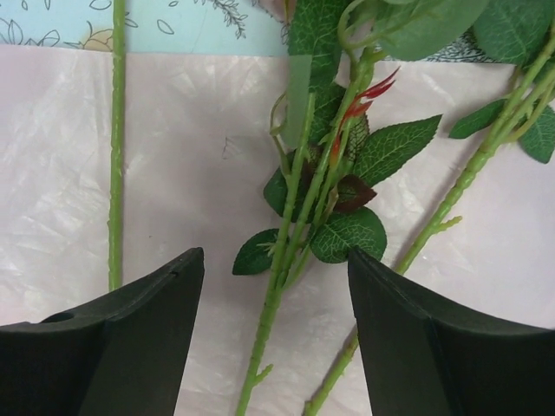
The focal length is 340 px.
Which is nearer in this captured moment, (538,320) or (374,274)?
(374,274)

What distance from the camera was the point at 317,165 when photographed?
0.507 ft

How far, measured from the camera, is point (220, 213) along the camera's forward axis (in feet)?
0.557

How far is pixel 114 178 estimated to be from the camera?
0.537 feet

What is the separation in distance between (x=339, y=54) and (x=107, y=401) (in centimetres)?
14.2

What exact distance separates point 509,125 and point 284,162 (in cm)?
10.7

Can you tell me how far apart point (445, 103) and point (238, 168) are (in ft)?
0.348

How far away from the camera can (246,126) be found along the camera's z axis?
164 mm

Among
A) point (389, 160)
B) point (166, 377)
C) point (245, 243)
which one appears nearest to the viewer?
point (166, 377)

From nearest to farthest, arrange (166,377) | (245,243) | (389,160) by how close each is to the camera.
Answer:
(166,377)
(389,160)
(245,243)

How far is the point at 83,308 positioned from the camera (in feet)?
0.269

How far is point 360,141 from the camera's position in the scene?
0.533ft

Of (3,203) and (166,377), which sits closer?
(166,377)

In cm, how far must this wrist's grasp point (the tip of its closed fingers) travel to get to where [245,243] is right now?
2.7

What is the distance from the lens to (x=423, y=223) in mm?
174

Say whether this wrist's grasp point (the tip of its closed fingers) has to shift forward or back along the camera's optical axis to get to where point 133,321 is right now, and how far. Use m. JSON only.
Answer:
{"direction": "back", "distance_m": 0.071}

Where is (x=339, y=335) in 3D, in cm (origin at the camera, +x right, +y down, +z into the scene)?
(3.3, 6.6, 18.1)

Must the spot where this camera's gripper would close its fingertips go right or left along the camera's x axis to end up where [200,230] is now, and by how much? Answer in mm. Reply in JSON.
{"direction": "left", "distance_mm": 37}

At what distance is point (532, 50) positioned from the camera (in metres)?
0.151

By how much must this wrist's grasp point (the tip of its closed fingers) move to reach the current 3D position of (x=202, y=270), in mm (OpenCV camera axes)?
(-31, 6, -3)

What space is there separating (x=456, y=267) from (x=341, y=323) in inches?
2.65

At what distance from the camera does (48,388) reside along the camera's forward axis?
0.180 feet

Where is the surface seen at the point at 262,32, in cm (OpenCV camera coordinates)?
(-0.7, -8.4, 15.9)

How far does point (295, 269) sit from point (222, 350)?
2.34 inches

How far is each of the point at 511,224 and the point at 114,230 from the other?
0.202 metres

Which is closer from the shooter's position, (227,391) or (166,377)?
(166,377)

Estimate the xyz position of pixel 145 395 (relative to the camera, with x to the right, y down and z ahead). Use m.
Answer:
(-0.033, 0.046, 0.085)
